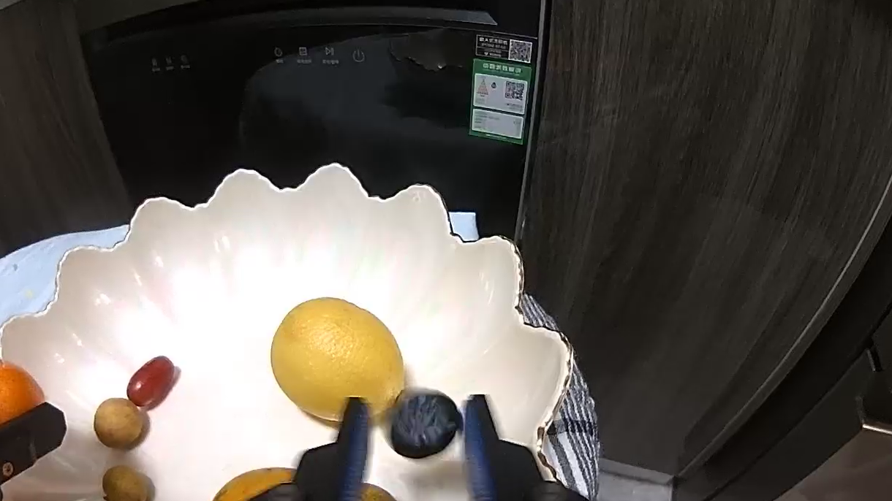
Which lies at a shorter distance from the camera: the red grape or the lemon? -> lemon
To pick up the dark blue round fruit, how wide is it across? (Unit: cm) Number only. -> 2
Can you tell how far the dark blue round fruit is from the camera? (Unit: cm) Number only. -> 12
